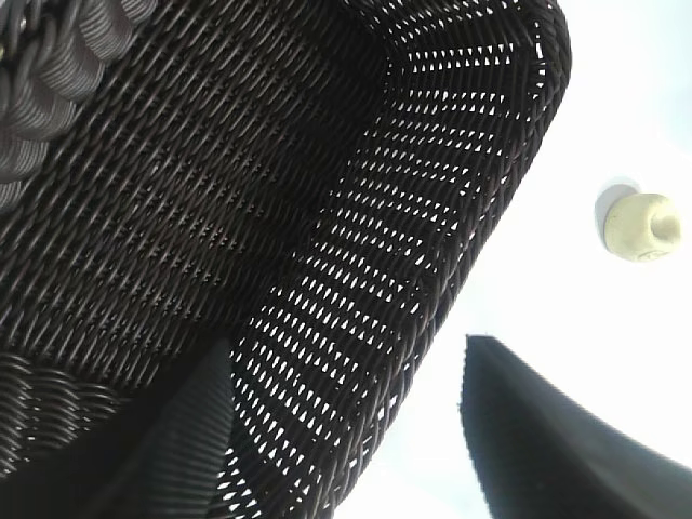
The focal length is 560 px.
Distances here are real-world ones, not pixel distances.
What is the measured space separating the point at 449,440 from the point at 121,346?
0.762ft

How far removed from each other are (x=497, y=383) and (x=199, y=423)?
0.175ft

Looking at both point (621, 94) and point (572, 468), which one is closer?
point (572, 468)

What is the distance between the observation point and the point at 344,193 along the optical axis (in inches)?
12.03

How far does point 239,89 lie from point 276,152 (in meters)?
0.037

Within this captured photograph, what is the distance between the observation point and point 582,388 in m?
0.458

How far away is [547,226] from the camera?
39.9 cm

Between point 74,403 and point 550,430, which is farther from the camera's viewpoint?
point 74,403

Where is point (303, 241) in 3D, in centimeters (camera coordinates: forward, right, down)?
(30.7, -2.7, -0.2)

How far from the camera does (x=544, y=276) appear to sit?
16.06 inches

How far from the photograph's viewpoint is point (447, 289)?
22.4 cm

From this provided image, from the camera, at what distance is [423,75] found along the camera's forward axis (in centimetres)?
30.2

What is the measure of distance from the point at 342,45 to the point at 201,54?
0.249 feet

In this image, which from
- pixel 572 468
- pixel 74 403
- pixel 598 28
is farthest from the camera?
pixel 598 28

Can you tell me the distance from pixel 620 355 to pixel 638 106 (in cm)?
20.4

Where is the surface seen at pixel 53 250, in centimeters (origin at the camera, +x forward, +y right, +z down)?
(25.0, -13.3, 0.2)

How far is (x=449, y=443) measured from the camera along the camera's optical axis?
0.392 metres

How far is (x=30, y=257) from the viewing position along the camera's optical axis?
0.805 feet

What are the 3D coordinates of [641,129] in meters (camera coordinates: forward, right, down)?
(0.430, 0.221, -0.089)

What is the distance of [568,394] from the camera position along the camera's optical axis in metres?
0.450

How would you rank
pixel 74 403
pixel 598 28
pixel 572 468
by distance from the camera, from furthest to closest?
pixel 598 28 → pixel 74 403 → pixel 572 468

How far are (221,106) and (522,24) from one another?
0.144 m

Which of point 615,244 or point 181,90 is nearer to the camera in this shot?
point 181,90
